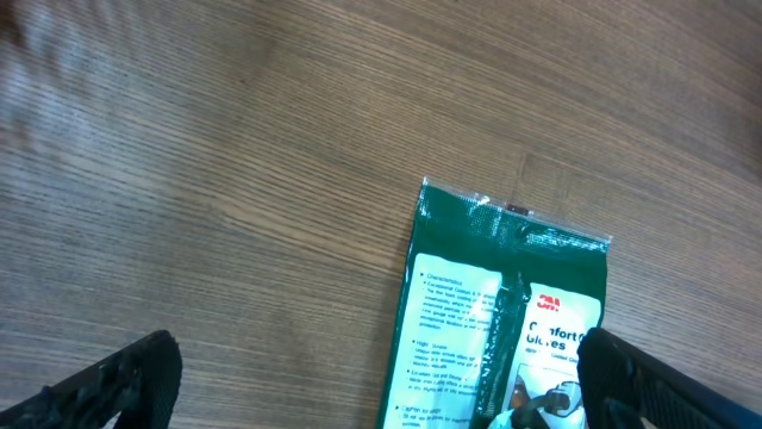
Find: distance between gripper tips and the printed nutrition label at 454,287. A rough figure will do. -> The distance from the fingertips to the printed nutrition label at 454,287 is 12 cm.
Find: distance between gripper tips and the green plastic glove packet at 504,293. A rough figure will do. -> The distance from the fingertips to the green plastic glove packet at 504,293 is 14 cm.
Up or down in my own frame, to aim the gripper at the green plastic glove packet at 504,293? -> For pointing at the green plastic glove packet at 504,293, the required vertical shift in the end effector's frame is down.
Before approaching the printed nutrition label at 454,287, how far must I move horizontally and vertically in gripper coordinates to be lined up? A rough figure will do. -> The alignment correction needed for the printed nutrition label at 454,287 in the tool frame is 4 cm right and 6 cm down.
